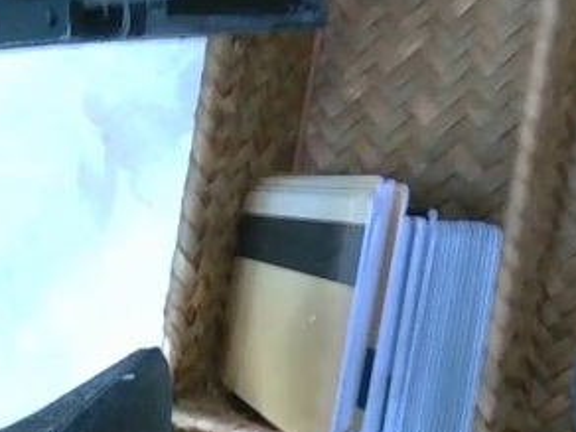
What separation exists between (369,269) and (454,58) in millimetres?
97

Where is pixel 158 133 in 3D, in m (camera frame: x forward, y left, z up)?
(0.298, 0.043, 0.028)

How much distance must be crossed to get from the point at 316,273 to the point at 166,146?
0.358 ft

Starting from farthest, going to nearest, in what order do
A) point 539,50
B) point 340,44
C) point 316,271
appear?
point 340,44 > point 539,50 > point 316,271

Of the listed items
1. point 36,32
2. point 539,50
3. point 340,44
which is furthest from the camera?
point 340,44

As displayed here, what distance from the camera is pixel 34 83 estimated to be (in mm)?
319

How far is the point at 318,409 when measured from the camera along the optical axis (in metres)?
0.20

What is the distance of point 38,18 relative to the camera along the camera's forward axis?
0.583 ft

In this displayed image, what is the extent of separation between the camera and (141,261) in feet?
0.97

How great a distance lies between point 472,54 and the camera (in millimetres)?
259

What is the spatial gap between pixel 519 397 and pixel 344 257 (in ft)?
0.26

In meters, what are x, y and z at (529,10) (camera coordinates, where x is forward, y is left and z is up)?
(0.254, -0.073, 0.062)

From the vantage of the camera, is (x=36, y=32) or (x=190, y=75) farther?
(x=190, y=75)

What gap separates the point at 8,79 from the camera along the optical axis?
1.062 feet

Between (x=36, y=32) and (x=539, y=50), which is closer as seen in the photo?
(x=36, y=32)

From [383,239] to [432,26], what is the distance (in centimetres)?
9.8

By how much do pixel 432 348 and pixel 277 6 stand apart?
0.310 ft

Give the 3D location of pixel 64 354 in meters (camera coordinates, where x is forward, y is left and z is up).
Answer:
(0.301, 0.075, -0.047)

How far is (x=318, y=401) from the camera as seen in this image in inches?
7.71

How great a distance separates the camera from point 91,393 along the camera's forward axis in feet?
0.40

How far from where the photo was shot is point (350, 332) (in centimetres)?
19.1

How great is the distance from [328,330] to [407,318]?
18mm
